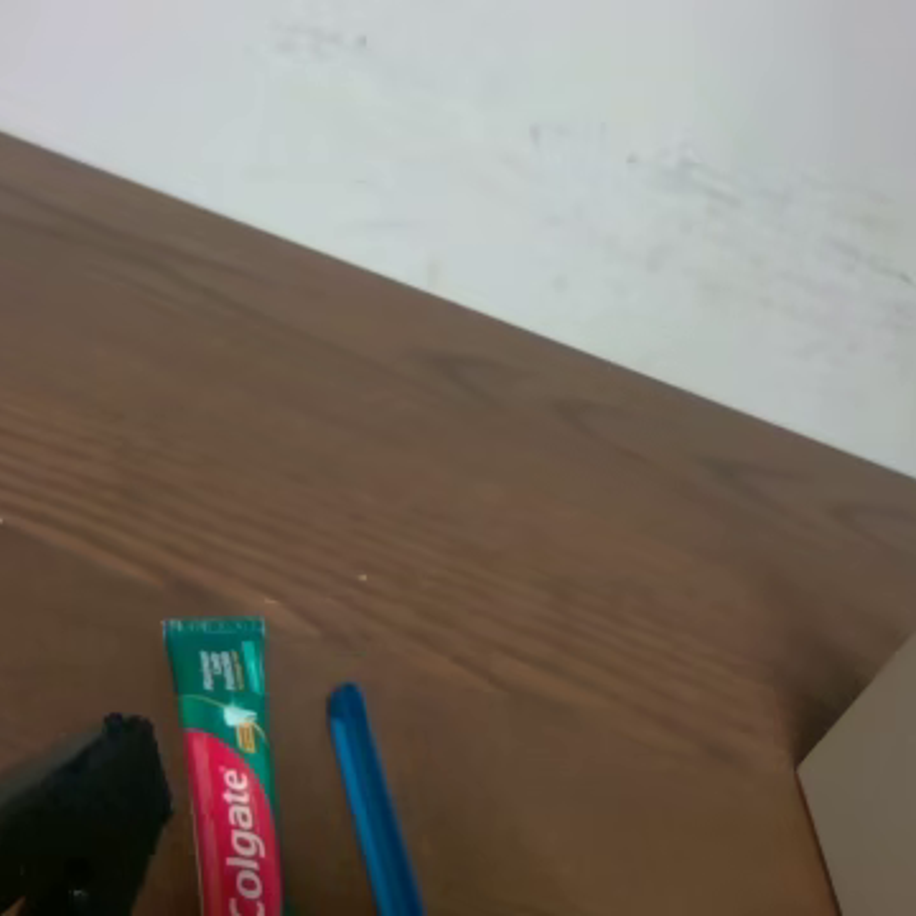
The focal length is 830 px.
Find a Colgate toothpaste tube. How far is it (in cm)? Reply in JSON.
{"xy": [215, 647], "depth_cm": 28.3}
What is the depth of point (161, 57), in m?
0.54
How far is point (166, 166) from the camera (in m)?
0.57
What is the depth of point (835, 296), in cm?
59.6
